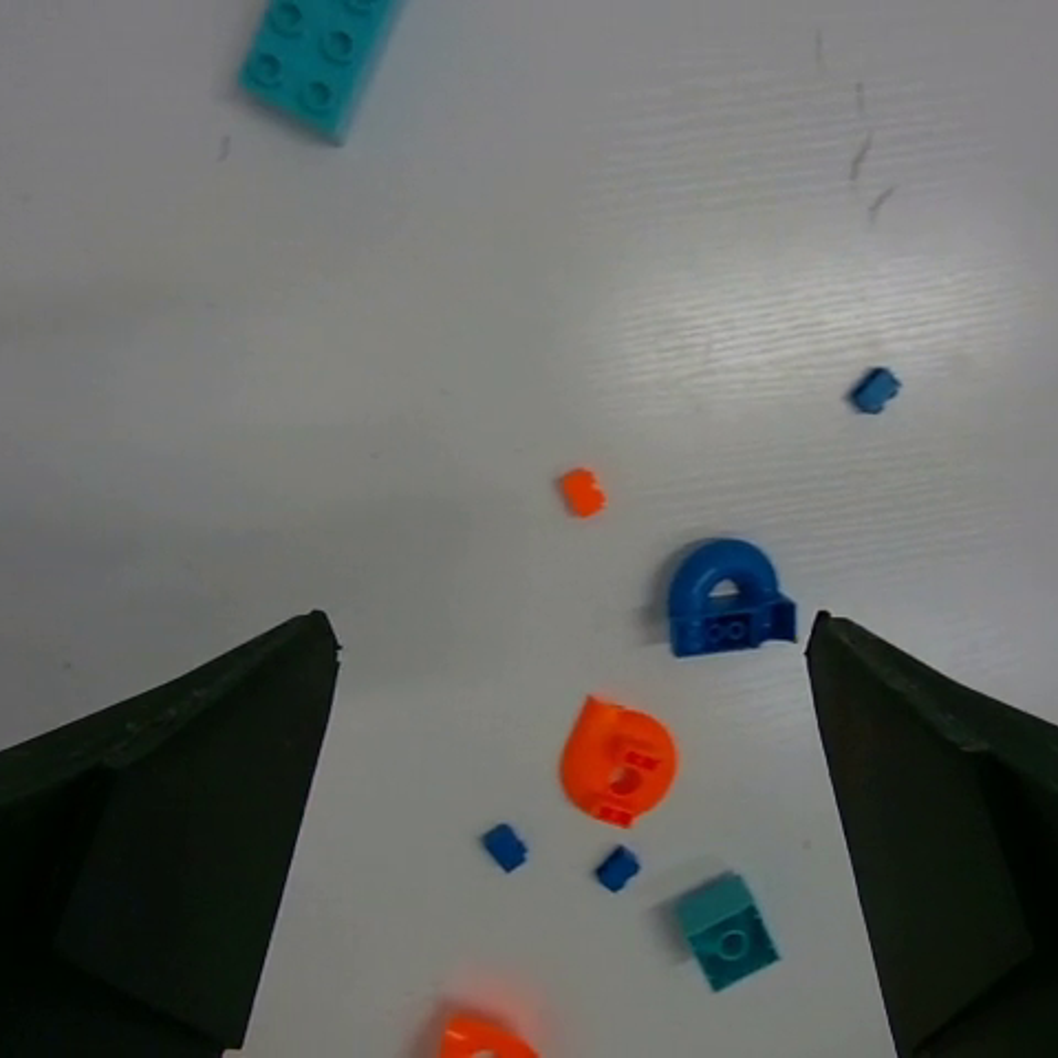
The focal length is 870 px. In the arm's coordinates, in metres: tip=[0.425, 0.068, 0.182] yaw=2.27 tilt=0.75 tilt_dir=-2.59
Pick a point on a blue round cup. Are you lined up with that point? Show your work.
Blue round cup: pixel (730, 602)
Spot straight below the gripper: (526, 519)
Error right in the picture ~ 0.075 m
Error up in the picture ~ -0.033 m
Picture right, in the arm's axes = (cos(yaw), sin(yaw)) = (cos(2.27), sin(2.27)) = (-0.644, 0.765)
Picture up, in the arm's axes = (-sin(yaw), cos(yaw)) = (-0.765, -0.644)
Move = error right * picture right + error up * picture up = 0.075 * (-0.644, 0.765) + (-0.033) * (-0.765, -0.644) = (-0.023, 0.079) m
Target = tip + move = (0.425, 0.068) + (-0.023, 0.079) = (0.402, 0.147) m
Distance to move = sqrt((-0.023)**2 + 0.079**2) = 0.082 m
Lined up (within 0.02 m)? 0.082 >= 0.02, so no
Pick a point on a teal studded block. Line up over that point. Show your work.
Teal studded block: pixel (325, 54)
Spot straight below the gripper: (526, 519)
Error right in the picture ~ -0.059 m
Error up in the picture ~ 0.148 m
Picture right, in the arm's axes = (cos(yaw), sin(yaw)) = (cos(2.27), sin(2.27)) = (-0.644, 0.765)
Picture up, in the arm's axes = (-sin(yaw), cos(yaw)) = (-0.765, -0.644)
Move = error right * picture right + error up * picture up = -0.059 * (-0.644, 0.765) + 0.148 * (-0.765, -0.644) = (-0.075, -0.140) m
Target = tip + move = (0.425, 0.068) + (-0.075, -0.140) = (0.350, -0.072) m
Distance to move = sqrt((-0.075)**2 + (-0.140)**2) = 0.159 m
Lined up to begin with (within 0.02 m)? 0.159 >= 0.02, so no
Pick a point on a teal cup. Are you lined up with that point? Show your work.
Teal cup: pixel (730, 929)
Spot straight below the gripper: (526, 519)
Error right in the picture ~ 0.077 m
Error up in the picture ~ -0.167 m
Picture right, in the arm's axes = (cos(yaw), sin(yaw)) = (cos(2.27), sin(2.27)) = (-0.644, 0.765)
Picture up, in the arm's axes = (-sin(yaw), cos(yaw)) = (-0.765, -0.644)
Move = error right * picture right + error up * picture up = 0.077 * (-0.644, 0.765) + (-0.167) * (-0.765, -0.644) = (0.078, 0.166) m
Target = tip + move = (0.425, 0.068) + (0.078, 0.166) = (0.503, 0.234) m
Distance to move = sqrt(0.078**2 + 0.166**2) = 0.183 m
Lined up (within 0.02 m)? 0.183 >= 0.02, so no
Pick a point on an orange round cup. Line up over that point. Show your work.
Orange round cup: pixel (620, 761)
Spot straight below the gripper: (526, 519)
Error right in the picture ~ 0.034 m
Error up in the picture ~ -0.095 m
Picture right, in the arm's axes = (cos(yaw), sin(yaw)) = (cos(2.27), sin(2.27)) = (-0.644, 0.765)
Picture up, in the arm's axes = (-sin(yaw), cos(yaw)) = (-0.765, -0.644)
Move = error right * picture right + error up * picture up = 0.034 * (-0.644, 0.765) + (-0.095) * (-0.765, -0.644) = (0.051, 0.087) m
Target = tip + move = (0.425, 0.068) + (0.051, 0.087) = (0.476, 0.155) m
Distance to move = sqrt(0.051**2 + 0.087**2) = 0.101 m
Lined up to begin with (within 0.02 m)? 0.101 >= 0.02, so no
